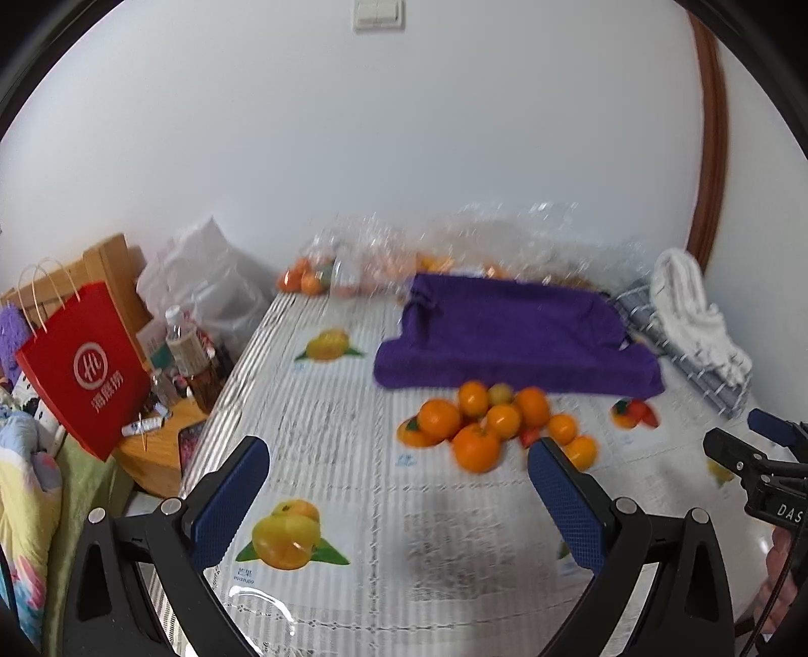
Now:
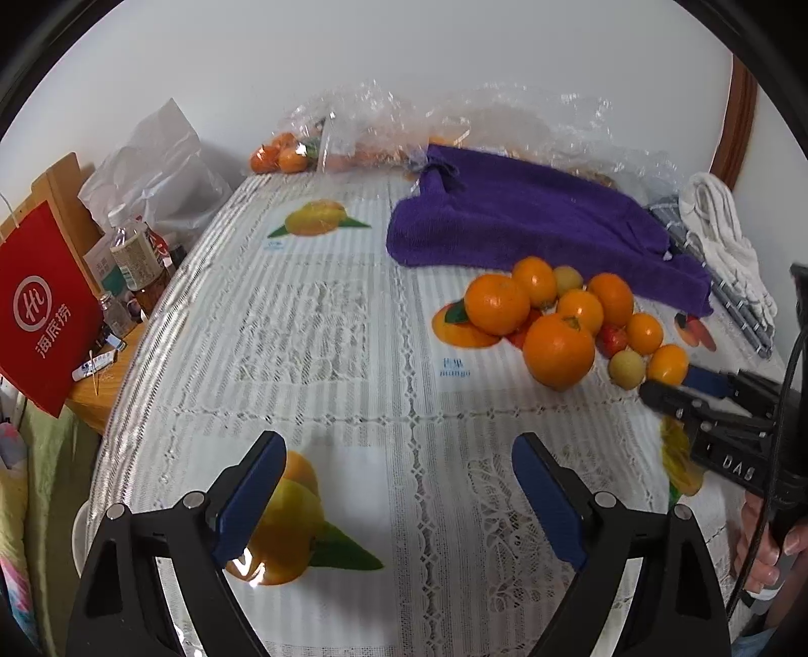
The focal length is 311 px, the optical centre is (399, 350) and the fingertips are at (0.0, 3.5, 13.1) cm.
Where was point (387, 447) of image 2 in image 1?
[360, 503]
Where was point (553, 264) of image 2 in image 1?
[490, 384]
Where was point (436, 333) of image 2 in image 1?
[398, 438]
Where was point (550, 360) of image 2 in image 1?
[465, 458]
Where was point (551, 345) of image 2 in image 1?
[465, 448]
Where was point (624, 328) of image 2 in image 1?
[545, 426]
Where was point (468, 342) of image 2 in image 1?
[418, 443]
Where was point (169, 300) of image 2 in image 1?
[226, 400]
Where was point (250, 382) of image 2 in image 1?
[284, 461]
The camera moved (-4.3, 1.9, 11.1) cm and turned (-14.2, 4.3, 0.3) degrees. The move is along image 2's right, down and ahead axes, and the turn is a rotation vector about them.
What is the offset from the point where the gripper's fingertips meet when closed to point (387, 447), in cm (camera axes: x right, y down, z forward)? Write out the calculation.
Match in image 1: (360, 503)
Lens distortion: too large to triangulate
Depth ≈ 13.6 cm
Right of the camera ≈ -0.5 cm
Down from the camera ≈ 4.4 cm
Offset = (right, down, depth) − fingertips = (-0.5, 4.4, 13.6) − (0.0, 3.5, 13.1) = (-0.5, 0.9, 0.5) cm
Between the fingers? maybe
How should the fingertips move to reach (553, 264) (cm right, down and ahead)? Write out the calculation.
Match in image 1: (490, 384)
Lens distortion: too large to triangulate
Depth ≈ 21.3 cm
Right of the camera ≈ 12.0 cm
Down from the camera ≈ -6.7 cm
Offset = (right, down, depth) − fingertips = (12.0, -6.7, 21.3) − (0.0, 3.5, 13.1) = (12.0, -10.2, 8.2) cm
Between the fingers? no
